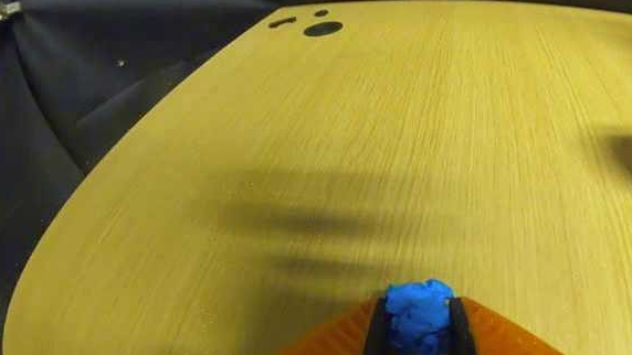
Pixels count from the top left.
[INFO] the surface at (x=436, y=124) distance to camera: 0.257 m
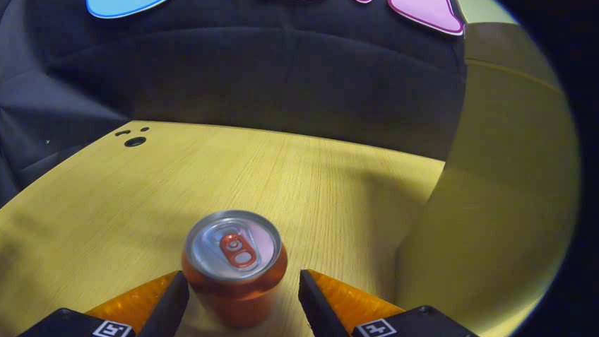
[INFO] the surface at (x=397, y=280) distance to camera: 0.213 m
